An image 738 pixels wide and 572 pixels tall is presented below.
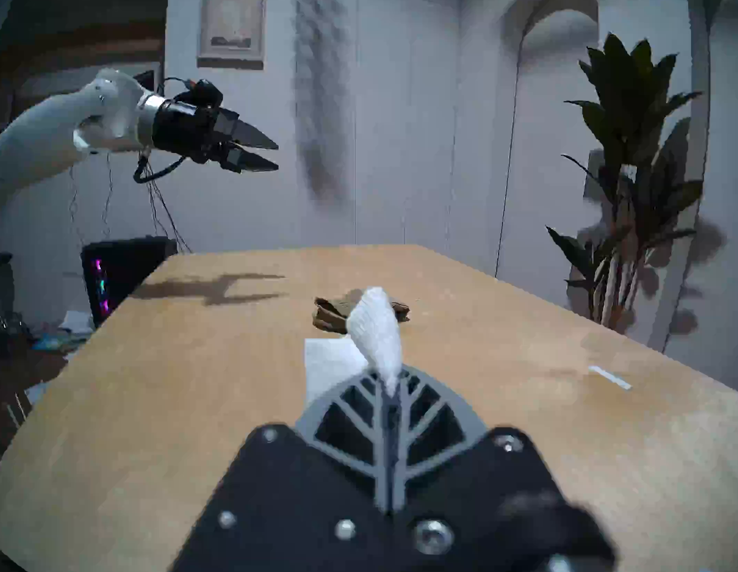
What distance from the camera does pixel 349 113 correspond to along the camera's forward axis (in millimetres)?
2240

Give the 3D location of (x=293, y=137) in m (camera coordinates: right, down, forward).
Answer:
(-0.509, -0.980, 2.176)

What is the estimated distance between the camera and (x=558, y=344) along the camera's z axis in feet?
1.164

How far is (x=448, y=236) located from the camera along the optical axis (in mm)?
2739

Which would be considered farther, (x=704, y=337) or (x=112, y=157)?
(x=112, y=157)

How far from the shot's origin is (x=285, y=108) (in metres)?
2.109

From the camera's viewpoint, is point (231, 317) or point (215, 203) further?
point (215, 203)

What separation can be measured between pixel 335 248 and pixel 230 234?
1676 mm

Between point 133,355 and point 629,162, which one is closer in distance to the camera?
point 133,355

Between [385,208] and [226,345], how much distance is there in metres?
2.290

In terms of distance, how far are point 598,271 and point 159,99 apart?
5.290ft

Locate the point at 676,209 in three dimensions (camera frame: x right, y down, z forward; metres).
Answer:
(1.206, -0.298, 1.105)

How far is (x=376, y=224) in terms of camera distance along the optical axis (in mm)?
2544

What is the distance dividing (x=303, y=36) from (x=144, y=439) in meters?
2.485

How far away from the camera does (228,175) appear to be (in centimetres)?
212.4

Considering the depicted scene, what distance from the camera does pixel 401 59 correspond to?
7.306ft

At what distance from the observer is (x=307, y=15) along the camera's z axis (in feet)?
6.425
